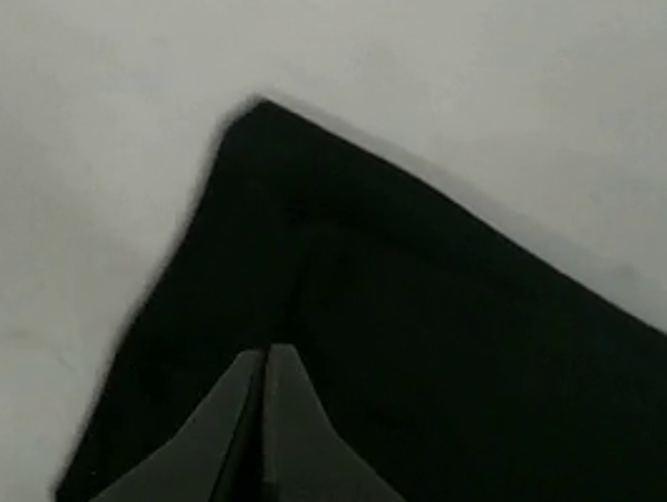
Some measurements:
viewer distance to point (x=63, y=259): 14.3 in
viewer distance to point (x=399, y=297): 11.2 in
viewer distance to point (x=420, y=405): 10.9 in
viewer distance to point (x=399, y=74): 11.9 in
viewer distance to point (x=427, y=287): 11.1 in
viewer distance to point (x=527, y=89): 11.1 in
